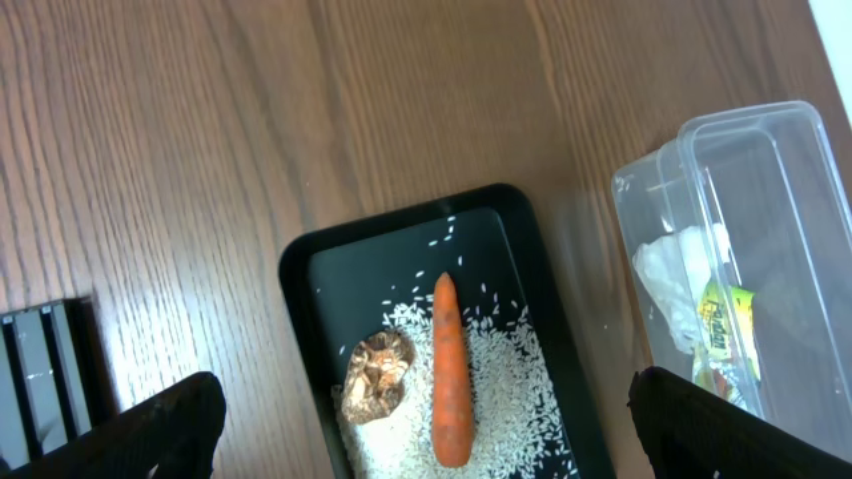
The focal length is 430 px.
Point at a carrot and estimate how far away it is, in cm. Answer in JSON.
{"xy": [450, 394], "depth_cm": 30.7}
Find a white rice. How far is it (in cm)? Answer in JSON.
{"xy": [389, 445], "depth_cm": 31.3}
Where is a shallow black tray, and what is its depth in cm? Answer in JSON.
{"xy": [353, 260], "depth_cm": 32.5}
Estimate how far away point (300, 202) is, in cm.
32.3
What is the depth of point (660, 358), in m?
0.368
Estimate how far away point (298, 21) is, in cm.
33.8
